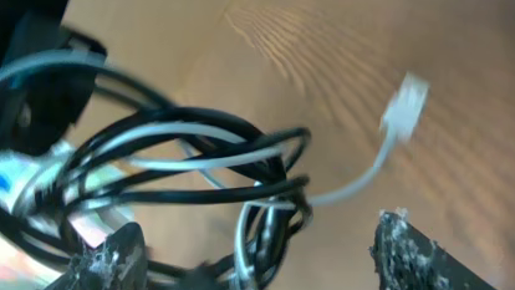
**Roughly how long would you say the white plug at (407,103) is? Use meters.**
~0.051 meters

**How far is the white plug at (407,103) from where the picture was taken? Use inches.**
~13.6 inches

